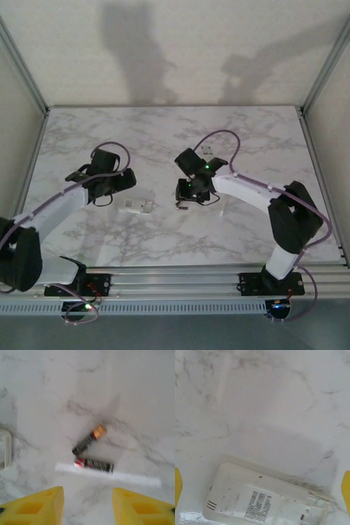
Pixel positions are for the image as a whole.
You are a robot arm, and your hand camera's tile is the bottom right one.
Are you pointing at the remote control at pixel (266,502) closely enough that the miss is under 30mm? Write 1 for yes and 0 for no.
0

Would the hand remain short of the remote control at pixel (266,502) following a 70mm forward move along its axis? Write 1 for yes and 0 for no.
0

